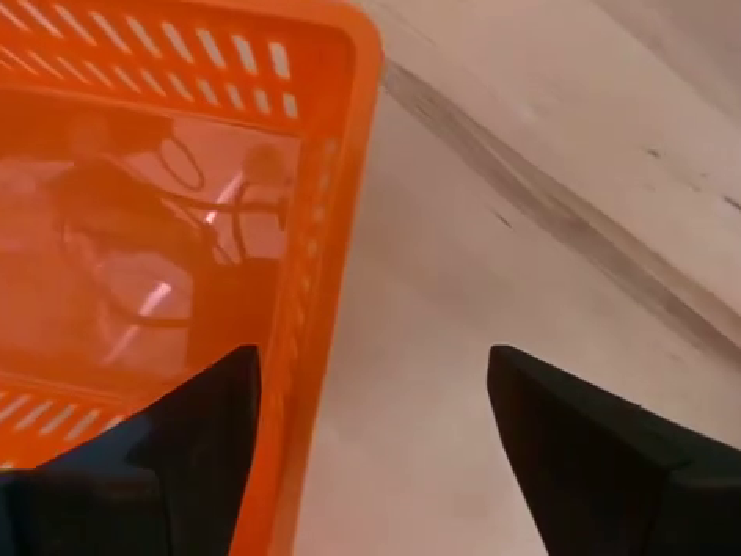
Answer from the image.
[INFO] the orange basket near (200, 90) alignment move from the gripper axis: Left 0.04 meters, up 0.05 meters.
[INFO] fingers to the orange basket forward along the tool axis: 0.04 meters.
